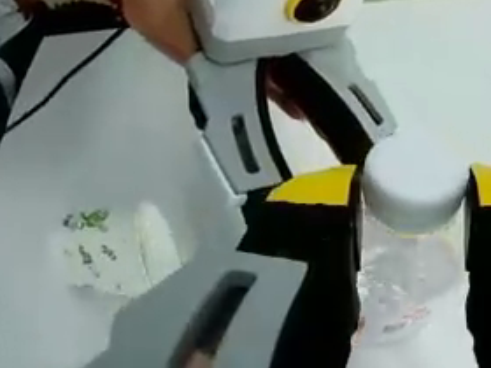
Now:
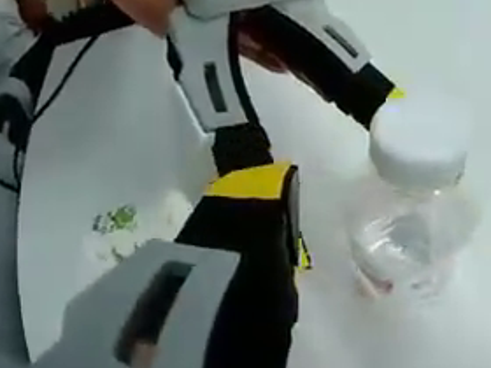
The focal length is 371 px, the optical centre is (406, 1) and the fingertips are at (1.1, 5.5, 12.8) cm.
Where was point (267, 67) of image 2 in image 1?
[286, 111]
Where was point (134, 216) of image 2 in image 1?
[106, 218]
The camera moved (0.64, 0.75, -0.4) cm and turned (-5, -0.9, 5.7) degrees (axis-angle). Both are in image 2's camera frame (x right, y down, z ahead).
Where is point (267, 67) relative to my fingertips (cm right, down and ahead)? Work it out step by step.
Match in image 1: (286, 111)
Lens distortion: too large to triangulate
Depth ≈ 23.8 cm
Right of the camera ≈ -9.5 cm
Down from the camera ≈ 4.5 cm
Offset = (right, down, depth) - fingertips = (-9.5, 4.5, 23.8) - (1.1, 5.5, 12.8) = (-10.6, -1.0, 11.0) cm
If I closed now, would that point be between the fingertips? no
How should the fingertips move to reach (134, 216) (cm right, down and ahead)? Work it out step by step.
Match in image 1: (106, 218)
Lens distortion: too large to triangulate
Depth ≈ 15.4 cm
Right of the camera ≈ -17.0 cm
Down from the camera ≈ 13.4 cm
Offset = (right, down, depth) - fingertips = (-17.0, 13.4, 15.4) - (1.1, 5.5, 12.8) = (-18.1, 7.9, 2.6) cm
If I closed now, would that point be between the fingertips? no
